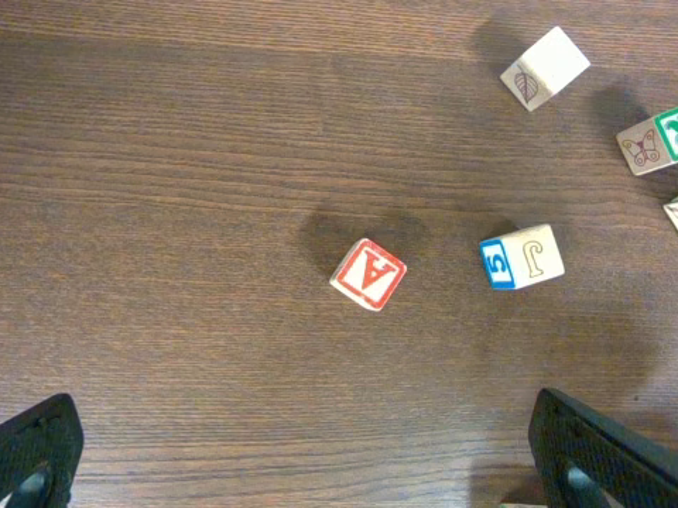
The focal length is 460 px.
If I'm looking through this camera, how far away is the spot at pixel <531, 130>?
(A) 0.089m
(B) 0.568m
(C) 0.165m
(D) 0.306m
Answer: D
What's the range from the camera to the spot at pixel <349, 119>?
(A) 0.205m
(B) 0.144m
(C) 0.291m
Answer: C
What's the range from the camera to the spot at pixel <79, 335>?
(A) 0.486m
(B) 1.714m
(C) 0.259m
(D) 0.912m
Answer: C
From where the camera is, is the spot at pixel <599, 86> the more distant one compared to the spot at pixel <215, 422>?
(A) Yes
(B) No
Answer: A
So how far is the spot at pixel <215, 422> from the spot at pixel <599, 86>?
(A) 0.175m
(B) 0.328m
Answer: B
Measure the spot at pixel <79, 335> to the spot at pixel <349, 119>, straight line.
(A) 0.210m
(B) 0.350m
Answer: A
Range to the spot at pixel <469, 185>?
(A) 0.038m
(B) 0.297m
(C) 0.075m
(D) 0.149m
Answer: B
